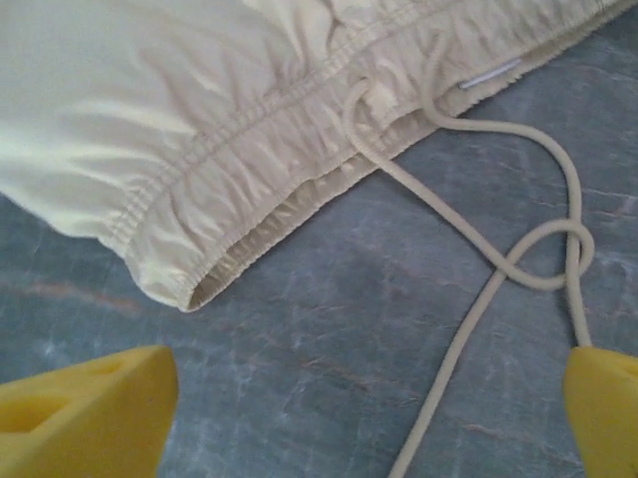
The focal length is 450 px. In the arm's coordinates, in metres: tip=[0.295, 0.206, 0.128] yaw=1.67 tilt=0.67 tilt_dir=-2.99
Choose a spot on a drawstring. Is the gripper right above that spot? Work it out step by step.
Drawstring: at (579, 249)
Where the gripper would land: (381, 331)
Error right in the picture ≈ 0.093 m
Error up in the picture ≈ 0.037 m
Picture right, in the arm's axes = (cos(yaw), sin(yaw)) = (cos(1.67), sin(1.67)) = (-0.099, 0.995)
Picture up, in the arm's axes = (-sin(yaw), cos(yaw)) = (-0.995, -0.099)
Move = error right × picture right + error up × picture up = 0.093 × (-0.099, 0.995) + 0.037 × (-0.995, -0.099) = (-0.046, 0.089) m
Target = tip + move = (0.295, 0.206) + (-0.046, 0.089) = (0.249, 0.295) m
Length of the move = √((-0.046)² + 0.089²) = 0.100 m
Lined up (within 0.02 m)? 0.100 ≥ 0.02, so no
